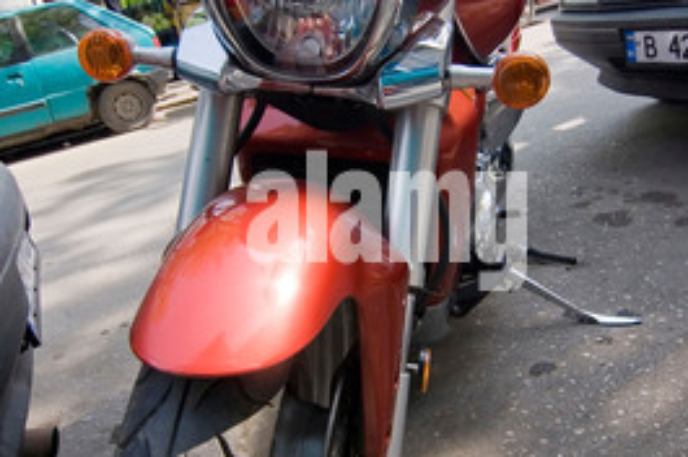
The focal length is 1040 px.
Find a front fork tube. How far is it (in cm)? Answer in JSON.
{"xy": [208, 154], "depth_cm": 133.2}
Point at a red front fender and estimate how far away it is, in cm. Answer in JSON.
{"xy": [276, 292], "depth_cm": 106.0}
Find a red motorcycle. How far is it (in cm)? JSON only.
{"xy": [307, 222], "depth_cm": 115.6}
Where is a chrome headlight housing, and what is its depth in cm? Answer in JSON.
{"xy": [299, 9], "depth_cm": 116.9}
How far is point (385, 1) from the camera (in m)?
1.163
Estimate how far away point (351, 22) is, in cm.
117.6
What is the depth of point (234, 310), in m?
1.045
